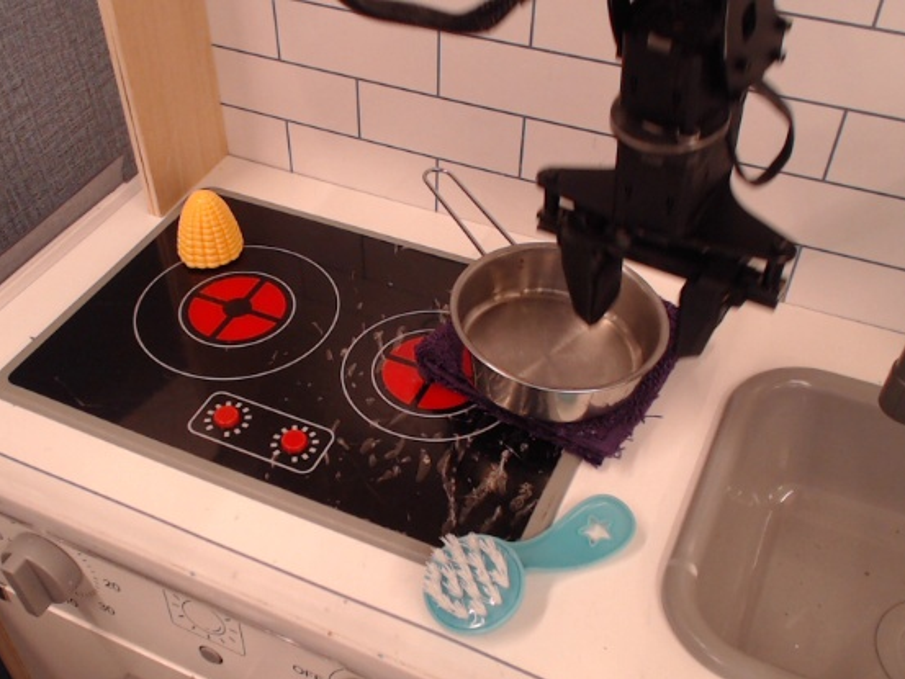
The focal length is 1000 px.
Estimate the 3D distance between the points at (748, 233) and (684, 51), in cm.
8.3
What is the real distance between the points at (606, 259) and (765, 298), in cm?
6.8
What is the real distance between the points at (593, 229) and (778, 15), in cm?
10.7
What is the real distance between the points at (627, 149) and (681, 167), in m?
0.020
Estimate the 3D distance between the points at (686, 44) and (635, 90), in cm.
2.7
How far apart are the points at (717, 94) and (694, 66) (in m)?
0.020
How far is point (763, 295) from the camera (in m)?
0.372
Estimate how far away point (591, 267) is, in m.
0.402
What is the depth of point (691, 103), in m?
0.322
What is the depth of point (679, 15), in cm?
31.8
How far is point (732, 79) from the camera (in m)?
0.314
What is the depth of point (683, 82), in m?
0.317
